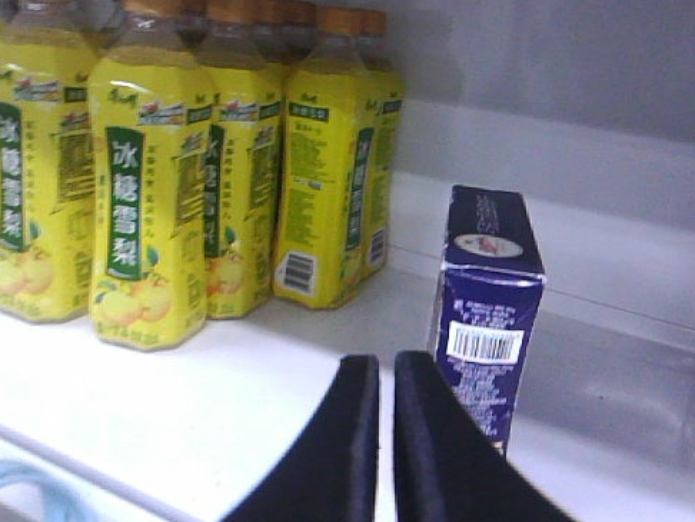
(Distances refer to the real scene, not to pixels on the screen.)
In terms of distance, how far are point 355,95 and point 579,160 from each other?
181 mm

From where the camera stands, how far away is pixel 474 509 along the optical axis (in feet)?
0.239

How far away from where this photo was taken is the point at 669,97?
47.9 cm

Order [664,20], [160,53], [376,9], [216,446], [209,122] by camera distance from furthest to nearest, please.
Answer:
1. [376,9]
2. [664,20]
3. [209,122]
4. [160,53]
5. [216,446]

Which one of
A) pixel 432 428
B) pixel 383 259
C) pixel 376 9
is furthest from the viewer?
pixel 383 259

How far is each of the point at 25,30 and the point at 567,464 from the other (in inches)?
15.34

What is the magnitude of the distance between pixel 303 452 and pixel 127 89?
0.340 m

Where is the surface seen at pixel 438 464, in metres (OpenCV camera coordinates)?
(0.011, 0.024, 0.083)

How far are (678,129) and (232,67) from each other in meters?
0.308

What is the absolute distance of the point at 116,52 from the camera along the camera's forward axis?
39.4 cm

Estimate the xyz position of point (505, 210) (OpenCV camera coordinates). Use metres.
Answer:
(0.087, -0.027, 0.381)

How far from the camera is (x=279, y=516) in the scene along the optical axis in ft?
0.235

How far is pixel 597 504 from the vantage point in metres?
0.349

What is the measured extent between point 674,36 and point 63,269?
0.430 metres

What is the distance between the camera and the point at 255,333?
47.8 cm

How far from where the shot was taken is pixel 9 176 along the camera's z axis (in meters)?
0.437

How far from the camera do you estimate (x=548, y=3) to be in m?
0.499

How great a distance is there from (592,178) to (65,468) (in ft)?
1.296

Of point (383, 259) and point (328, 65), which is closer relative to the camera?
point (328, 65)

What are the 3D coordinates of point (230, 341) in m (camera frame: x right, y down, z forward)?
(-0.076, 0.052, 0.467)

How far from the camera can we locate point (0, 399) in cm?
38.5

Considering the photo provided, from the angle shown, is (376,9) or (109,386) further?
(376,9)

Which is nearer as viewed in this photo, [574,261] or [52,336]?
[52,336]
